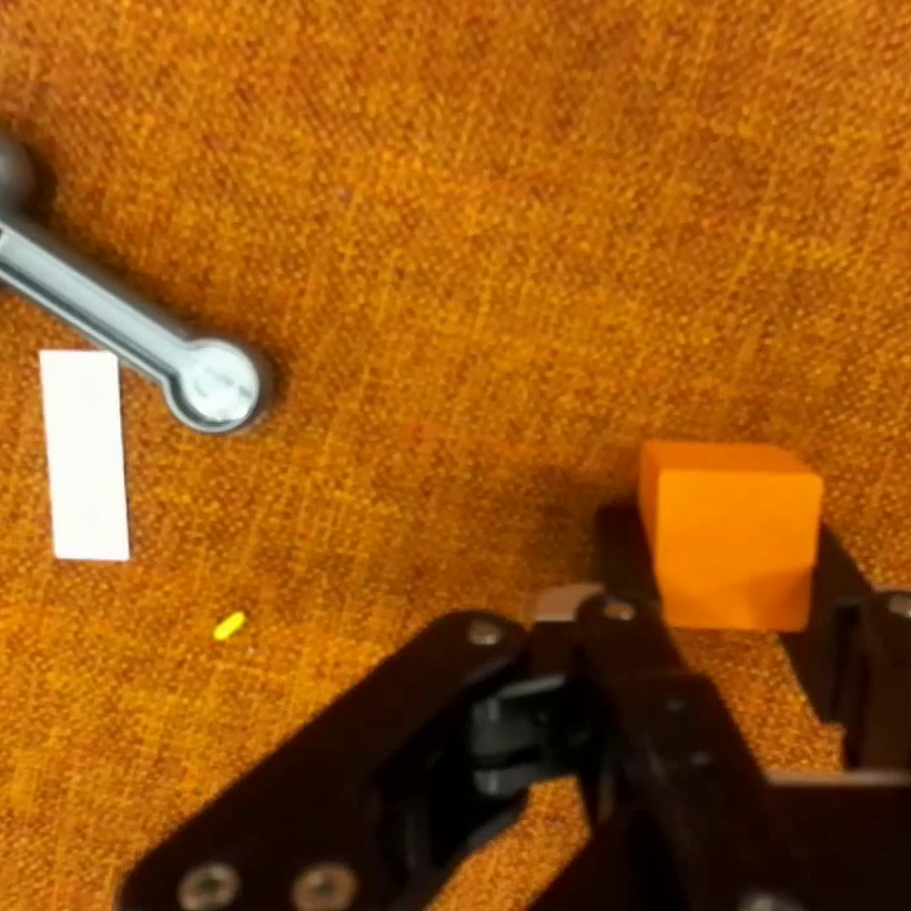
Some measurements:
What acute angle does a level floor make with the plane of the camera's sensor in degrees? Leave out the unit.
10
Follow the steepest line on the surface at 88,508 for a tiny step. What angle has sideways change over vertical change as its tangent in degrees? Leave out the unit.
89
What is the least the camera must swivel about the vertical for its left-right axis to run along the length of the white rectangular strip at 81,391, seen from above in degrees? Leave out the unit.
89
